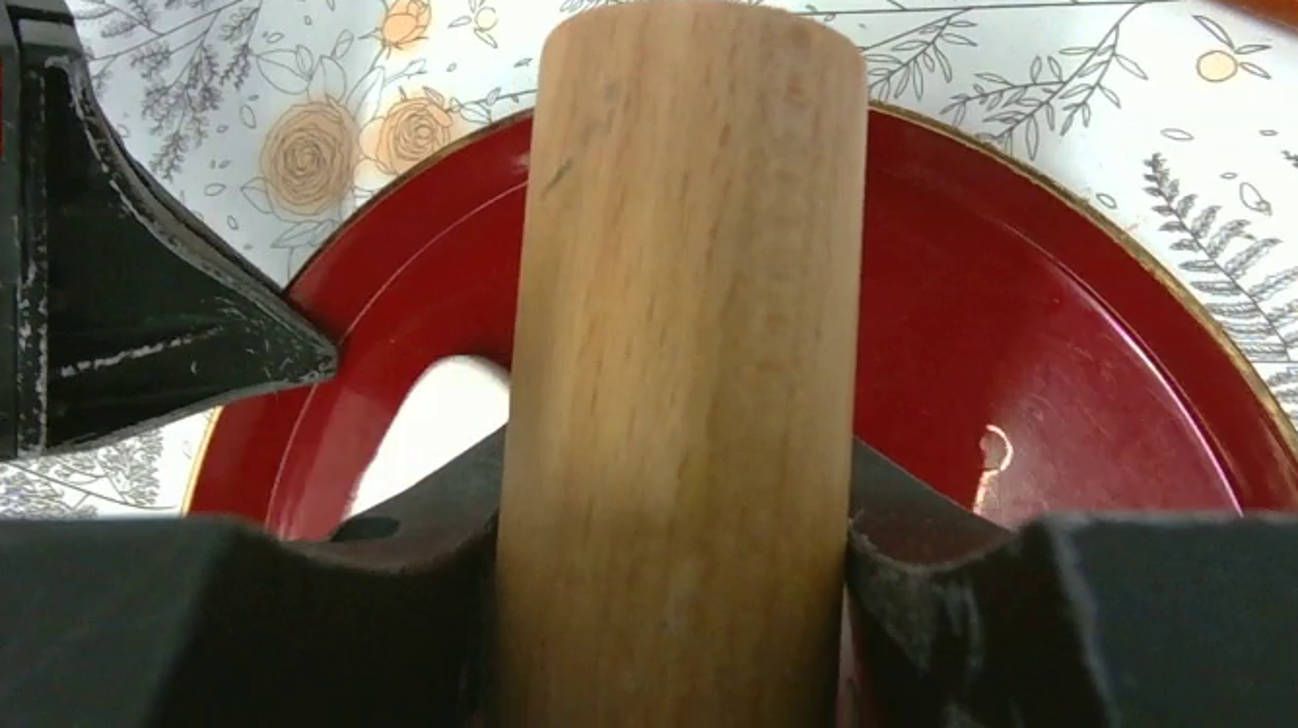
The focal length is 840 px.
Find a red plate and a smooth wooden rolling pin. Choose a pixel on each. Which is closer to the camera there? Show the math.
Red plate: pixel (1044, 358), depth ~ 20.7 cm
Smooth wooden rolling pin: pixel (679, 437), depth ~ 7.9 cm
Compare the depths: 7.9 < 20.7
Closer to the camera: smooth wooden rolling pin
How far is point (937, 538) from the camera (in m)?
0.072
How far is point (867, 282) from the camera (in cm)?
22.1
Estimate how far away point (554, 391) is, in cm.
8.4
